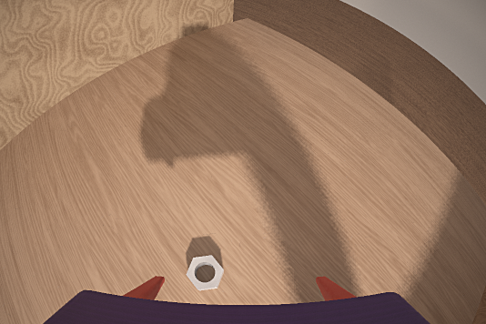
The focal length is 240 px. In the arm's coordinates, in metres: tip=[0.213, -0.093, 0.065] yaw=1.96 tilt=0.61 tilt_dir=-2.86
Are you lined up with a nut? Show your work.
Nut: at (204, 262)
Spot straight below the gripper: (235, 291)
Offset right in the image ≈ -0.031 m
Offset up in the image ≈ 0.027 m
Image right, in the arm's axes = (cos(yaw), sin(yaw)) = (cos(1.96), sin(1.96)) = (-0.379, 0.925)
Image up, in the arm's axes = (-sin(yaw), cos(yaw)) = (-0.925, -0.379)
Move = offset right × image right + offset up × image up = -0.031 × (-0.379, 0.925) + 0.027 × (-0.925, -0.379) = (-0.013, -0.039) m
Goal = tip + move = (0.213, -0.093) + (-0.013, -0.039) = (0.200, -0.132) m
Distance to move = √((-0.013)² + (-0.039)²) = 0.041 m
Lined up (within 0.02 m)? 0.041 ≥ 0.02, so no
